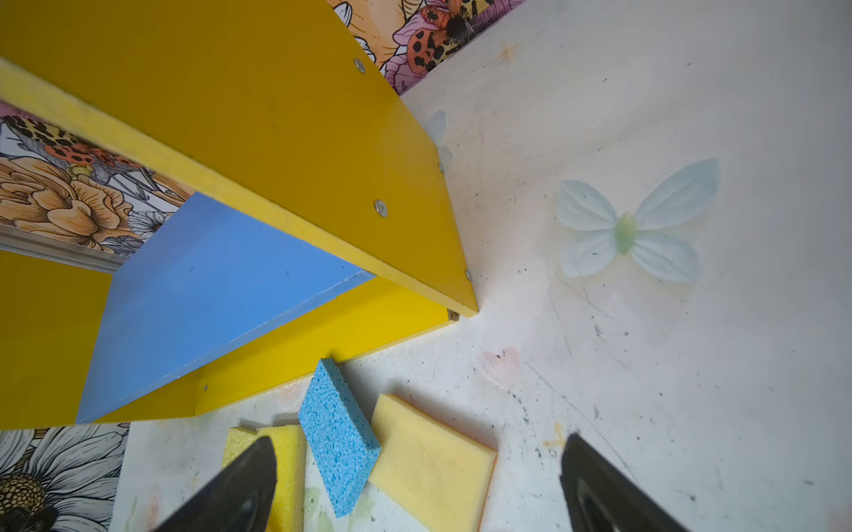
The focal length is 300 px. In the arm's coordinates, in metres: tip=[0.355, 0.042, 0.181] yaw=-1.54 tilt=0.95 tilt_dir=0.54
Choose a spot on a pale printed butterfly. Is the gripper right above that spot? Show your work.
Pale printed butterfly: at (664, 256)
Spot straight below the gripper: (539, 414)
Offset right in the image: about 0.097 m
Offset up in the image: about 0.101 m
Image right, in the arm's axes = (cos(yaw), sin(yaw)) = (cos(-1.54), sin(-1.54)) = (0.031, -1.000)
Image up, in the arm's axes = (-sin(yaw), cos(yaw)) = (1.000, 0.031)
Move = offset right * image right + offset up * image up = 0.097 * (0.031, -1.000) + 0.101 * (1.000, 0.031) = (0.104, -0.094) m
Goal = tip + move = (0.355, 0.042) + (0.104, -0.094) = (0.459, -0.052) m
Distance to move = sqrt(0.104^2 + (-0.094)^2) = 0.140 m
Lined up (within 0.02 m)? 0.140 >= 0.02, so no
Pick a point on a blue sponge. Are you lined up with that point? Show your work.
Blue sponge: at (338, 433)
Spot straight below the gripper: (539, 414)
Offset right in the image: about -0.180 m
Offset up in the image: about -0.020 m
Image right, in the arm's axes = (cos(yaw), sin(yaw)) = (cos(-1.54), sin(-1.54)) = (0.031, -1.000)
Image up, in the arm's axes = (-sin(yaw), cos(yaw)) = (1.000, 0.031)
Move = offset right * image right + offset up * image up = -0.180 * (0.031, -1.000) + (-0.020) * (1.000, 0.031) = (-0.026, 0.179) m
Goal = tip + move = (0.355, 0.042) + (-0.026, 0.179) = (0.329, 0.221) m
Distance to move = sqrt((-0.026)^2 + 0.179^2) = 0.181 m
Lined up (within 0.02 m)? 0.181 >= 0.02, so no
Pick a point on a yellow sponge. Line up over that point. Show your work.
Yellow sponge: at (433, 468)
Spot straight below the gripper: (539, 414)
Offset right in the image: about -0.082 m
Offset up in the image: about -0.039 m
Image right, in the arm's axes = (cos(yaw), sin(yaw)) = (cos(-1.54), sin(-1.54)) = (0.031, -1.000)
Image up, in the arm's axes = (-sin(yaw), cos(yaw)) = (1.000, 0.031)
Move = offset right * image right + offset up * image up = -0.082 * (0.031, -1.000) + (-0.039) * (1.000, 0.031) = (-0.042, 0.081) m
Goal = tip + move = (0.355, 0.042) + (-0.042, 0.081) = (0.313, 0.123) m
Distance to move = sqrt((-0.042)^2 + 0.081^2) = 0.091 m
Already lined up (within 0.02 m)? 0.091 >= 0.02, so no
